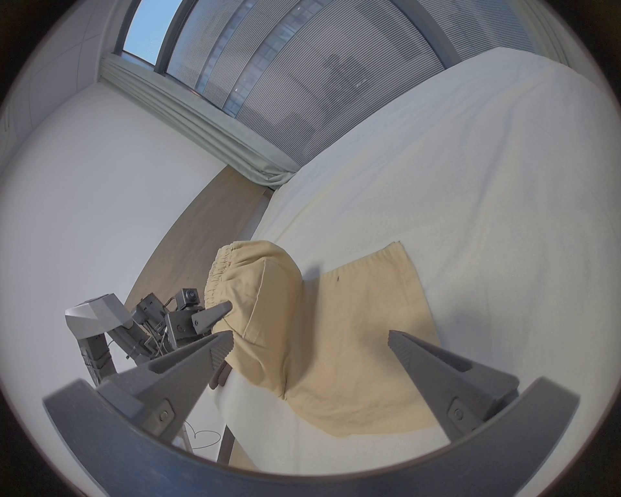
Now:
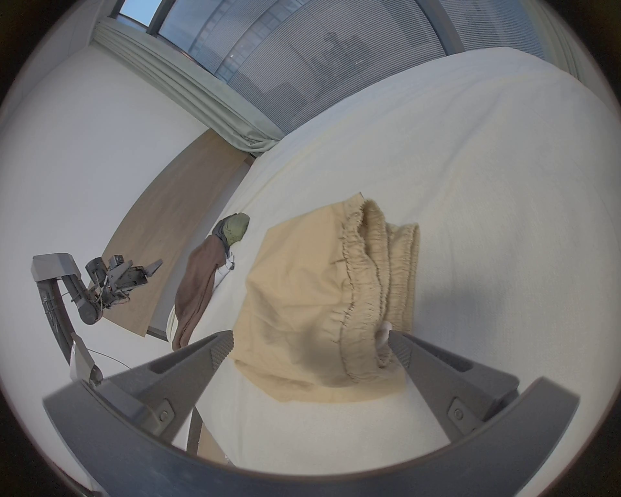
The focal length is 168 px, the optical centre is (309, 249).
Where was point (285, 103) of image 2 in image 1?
[297, 135]
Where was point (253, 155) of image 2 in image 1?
[272, 188]
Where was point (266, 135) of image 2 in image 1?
[282, 168]
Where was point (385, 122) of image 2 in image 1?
[406, 156]
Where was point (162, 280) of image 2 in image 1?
hidden
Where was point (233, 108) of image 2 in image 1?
[248, 144]
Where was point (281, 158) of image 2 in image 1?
[302, 192]
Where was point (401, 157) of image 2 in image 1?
[431, 198]
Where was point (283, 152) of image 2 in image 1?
[303, 186]
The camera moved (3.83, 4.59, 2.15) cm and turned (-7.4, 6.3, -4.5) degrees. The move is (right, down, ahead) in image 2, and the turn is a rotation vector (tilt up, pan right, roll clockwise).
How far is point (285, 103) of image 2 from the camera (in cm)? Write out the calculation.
Match in image 1: (297, 135)
Lens distortion: too large to triangulate
Depth by eye: about 96.4 cm
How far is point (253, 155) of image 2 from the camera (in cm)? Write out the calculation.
Match in image 1: (272, 188)
Lens distortion: too large to triangulate
Depth by eye: about 127.2 cm
